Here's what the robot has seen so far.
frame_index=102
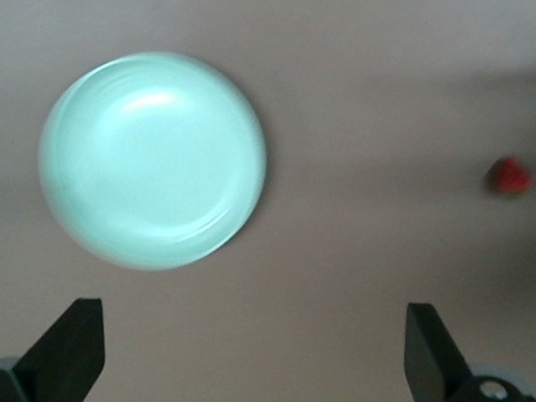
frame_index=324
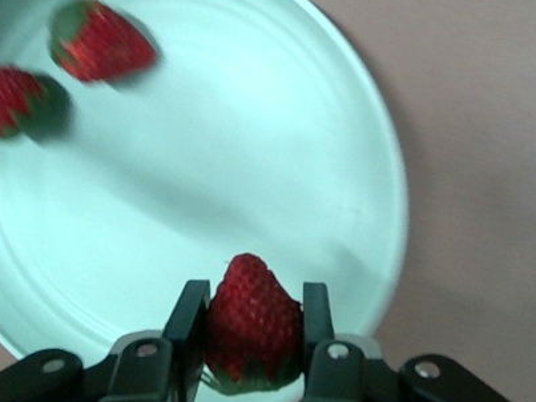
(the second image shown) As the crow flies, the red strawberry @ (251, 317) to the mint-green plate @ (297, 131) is 85 millimeters.
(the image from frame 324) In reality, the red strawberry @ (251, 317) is 27 millimeters wide.
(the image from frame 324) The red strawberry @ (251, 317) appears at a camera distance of 138 millimeters.
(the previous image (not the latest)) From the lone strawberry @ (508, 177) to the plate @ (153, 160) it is 340 millimeters.
